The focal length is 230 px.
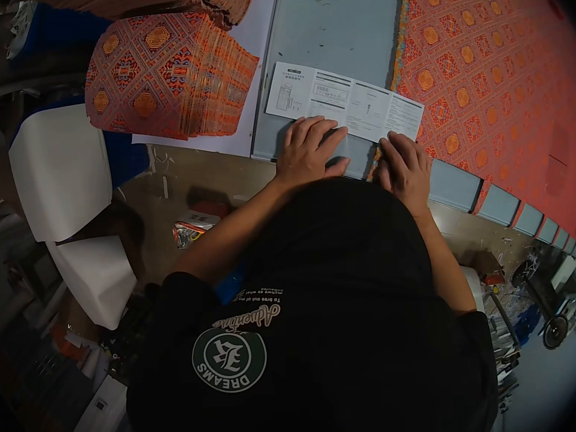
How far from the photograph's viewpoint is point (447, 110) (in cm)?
32.5

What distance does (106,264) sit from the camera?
3.806ft

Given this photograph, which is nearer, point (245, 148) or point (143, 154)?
point (245, 148)

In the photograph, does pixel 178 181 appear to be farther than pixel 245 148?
Yes

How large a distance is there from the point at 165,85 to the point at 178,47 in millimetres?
50

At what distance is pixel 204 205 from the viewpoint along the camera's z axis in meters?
1.606

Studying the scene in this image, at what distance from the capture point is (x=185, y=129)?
0.812 ft

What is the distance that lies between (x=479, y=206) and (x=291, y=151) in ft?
1.462

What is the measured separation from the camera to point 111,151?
131.6cm

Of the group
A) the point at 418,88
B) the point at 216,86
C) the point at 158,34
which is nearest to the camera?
the point at 158,34

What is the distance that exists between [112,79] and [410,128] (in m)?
0.496

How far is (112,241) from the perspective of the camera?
51.18 inches

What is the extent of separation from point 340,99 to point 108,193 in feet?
4.035

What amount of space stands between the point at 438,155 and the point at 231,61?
40.7cm

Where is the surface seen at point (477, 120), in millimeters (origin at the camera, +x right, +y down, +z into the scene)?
(396, -192, 317)

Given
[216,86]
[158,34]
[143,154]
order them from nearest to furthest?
[158,34], [216,86], [143,154]

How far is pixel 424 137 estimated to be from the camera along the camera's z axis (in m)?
0.358

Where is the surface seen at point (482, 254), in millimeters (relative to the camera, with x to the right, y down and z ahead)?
(1635, 329, 1363)

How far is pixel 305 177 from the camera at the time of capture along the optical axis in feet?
1.234

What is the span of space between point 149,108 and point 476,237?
6.492ft

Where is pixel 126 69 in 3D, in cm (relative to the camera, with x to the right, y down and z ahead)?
(-21.1, -19.5, 19.7)

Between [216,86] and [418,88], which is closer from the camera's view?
[216,86]

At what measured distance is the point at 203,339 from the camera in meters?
0.174
